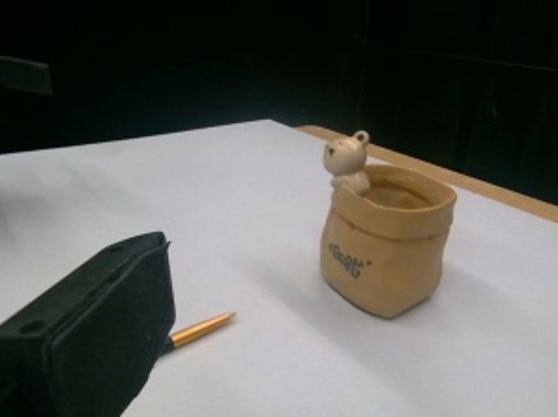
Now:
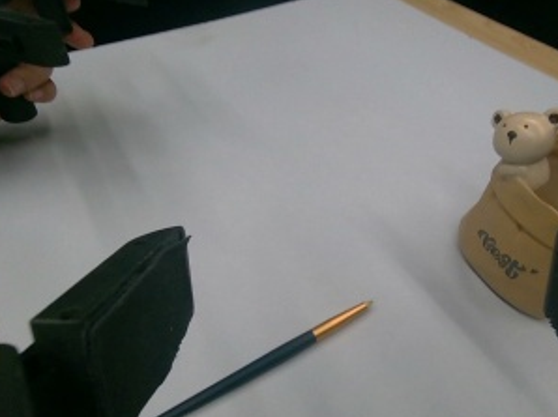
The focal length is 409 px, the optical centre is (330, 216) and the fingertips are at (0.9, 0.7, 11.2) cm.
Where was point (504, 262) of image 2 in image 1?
[348, 264]
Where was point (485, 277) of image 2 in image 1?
[341, 289]
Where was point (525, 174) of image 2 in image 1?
[347, 182]
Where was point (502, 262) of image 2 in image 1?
[347, 265]
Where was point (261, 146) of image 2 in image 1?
[151, 216]
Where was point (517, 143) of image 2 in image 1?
[336, 156]
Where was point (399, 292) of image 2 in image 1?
[263, 307]
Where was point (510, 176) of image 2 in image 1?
[338, 186]
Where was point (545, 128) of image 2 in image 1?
[355, 144]
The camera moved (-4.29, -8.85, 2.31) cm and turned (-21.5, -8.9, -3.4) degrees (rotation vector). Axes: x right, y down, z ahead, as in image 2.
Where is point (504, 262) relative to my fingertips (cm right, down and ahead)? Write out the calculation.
In image 1: (348, 264)
Lens distortion: small
Without the rotation = (348, 264) rotated by (21.5, 8.9, 3.4) degrees = (416, 110)
Parallax in y = 110 - 262 = -152 px
Pixels from centre = 110 - 216 = -106 px
Depth = (focal length × move down - pixels from centre × move ahead) / parallax = (409 × (-8.85) - (-106) × 2.31) / (-152) = (-3619.65 - (-244.86)) / (-152) = -3374.79 / (-152) = 22.2 cm
Right of the camera = (x - centre x) × depth / focal length = (504 - 330) × 22.2 / 409 = 9.4 cm
Down from the camera = (y - centre y) × depth / focal length = (262 - 216) × 22.2 / 409 = 2.5 cm
From the fingertips = (right, down, depth) - fingertips = (9.4, 2.5, 22.2) - (0.9, 0.7, 11.2) = (8.5, 1.8, 11.0) cm
Is that point where the fingertips would close? no
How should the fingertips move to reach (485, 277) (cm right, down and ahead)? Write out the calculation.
In image 1: (341, 289)
Lens distortion: small
Without the rotation = (341, 289) rotated by (21.5, 8.9, 3.4) degrees = (406, 136)
Parallax in y = 136 - 277 = -141 px
Pixels from centre = 136 - 216 = -80 px
Depth = (focal length × move down - pixels from centre × move ahead) / parallax = (409 × (-8.85) - (-80) × 2.31) / (-141) = (-3619.65 - (-184.8)) / (-141) = -3434.85 / (-141) = 24.4 cm
Right of the camera = (x - centre x) × depth / focal length = (485 - 330) × 24.4 / 409 = 9.2 cm
Down from the camera = (y - centre y) × depth / focal length = (277 - 216) × 24.4 / 409 = 3.6 cm
From the fingertips = (right, down, depth) - fingertips = (9.2, 3.6, 24.4) - (0.9, 0.7, 11.2) = (8.3, 2.9, 13.2) cm
Is that point where the fingertips would close? no
